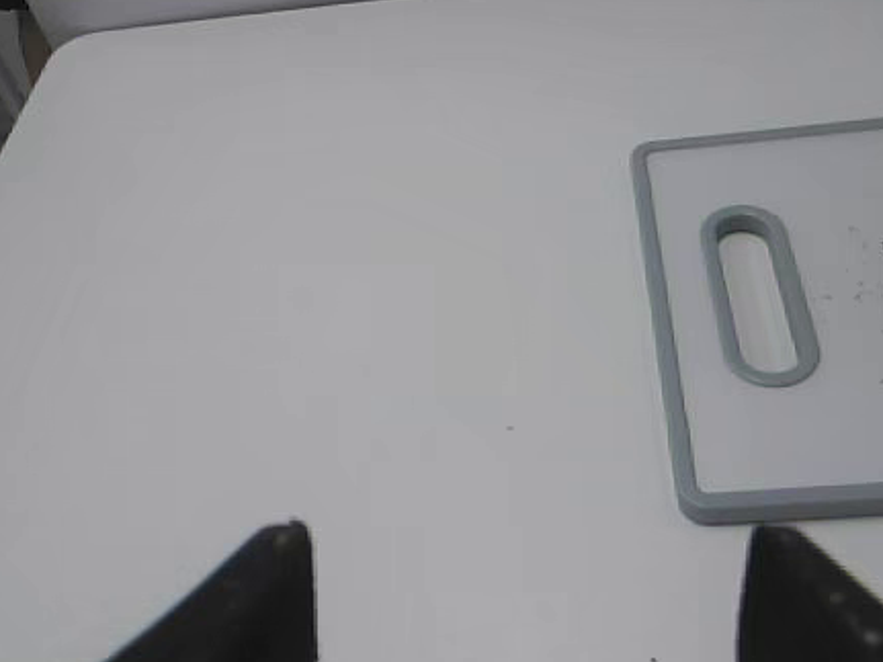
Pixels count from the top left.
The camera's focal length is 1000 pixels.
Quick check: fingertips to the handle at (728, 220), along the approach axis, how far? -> approximately 37.9 cm
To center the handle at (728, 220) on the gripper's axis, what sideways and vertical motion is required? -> 10.3 cm to the right, 4.8 cm down
